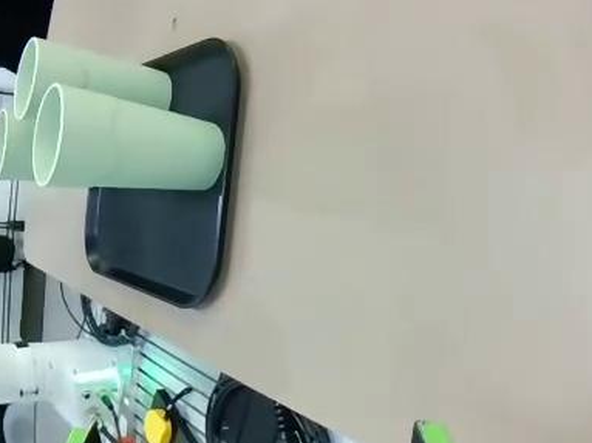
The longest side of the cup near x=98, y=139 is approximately 17.4 cm.
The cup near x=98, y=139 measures 7.2 cm across.
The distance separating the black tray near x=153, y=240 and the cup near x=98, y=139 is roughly 20.8 cm.
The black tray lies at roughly 61.9 cm from the camera.
